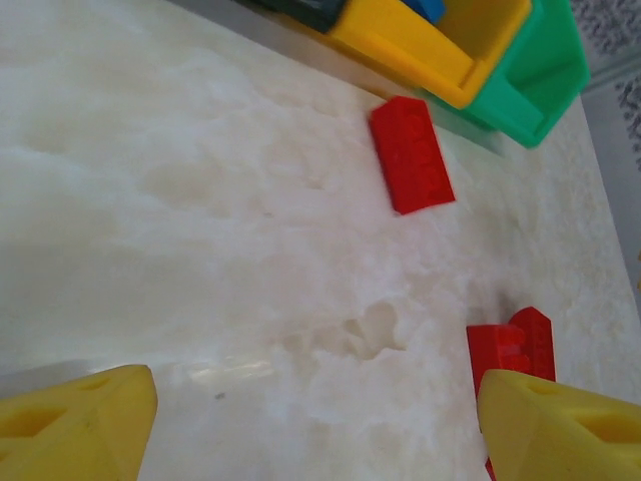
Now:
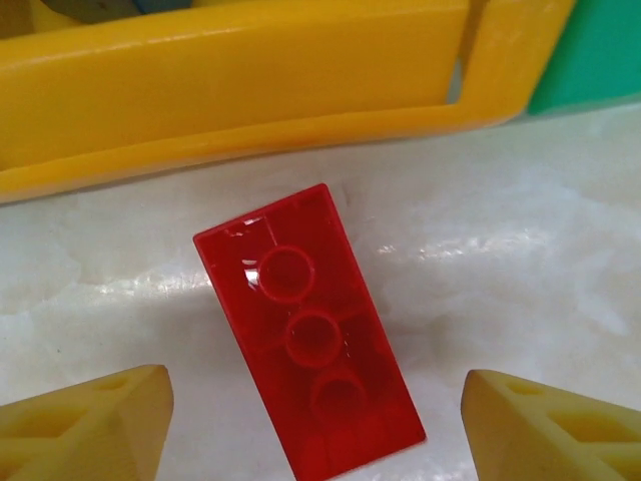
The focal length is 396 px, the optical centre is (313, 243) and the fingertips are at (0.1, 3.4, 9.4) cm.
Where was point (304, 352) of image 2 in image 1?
[422, 156]
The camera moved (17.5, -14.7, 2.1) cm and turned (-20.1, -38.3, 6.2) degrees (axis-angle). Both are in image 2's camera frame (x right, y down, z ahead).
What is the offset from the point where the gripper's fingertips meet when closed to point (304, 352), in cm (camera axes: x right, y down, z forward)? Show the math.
In image 1: (422, 156)
Lens distortion: small
With the camera's turn undone = (422, 156) rotated by (20.1, 38.3, -6.2) degrees = (919, -201)
Disparity in x = 919 − 304 = 615 px
Pixels from centre = 919 − 313 = 606 px
Depth = (focal length × move right − pixels from centre × move ahead) / disparity = (396 × 17.5 − 606 × 2.1) / 615 = (6930 − 1272.6) / 615 = 5657.4 / 615 = 9.2 cm
Right of the camera = (x − centre x) × depth / focal length = (304 − 313) × 9.2 / 396 = -0.2 cm
Down from the camera = (y − centre y) × depth / focal length = (352 − 243) × 9.2 / 396 = 2.5 cm
From the fingertips = (right, down, depth) − fingertips = (-0.2, 2.5, 9.2) − (0.1, 3.4, 9.4) = (-0.3, -0.9, -0.2) cm
Would the fingertips close on that exact spot? yes
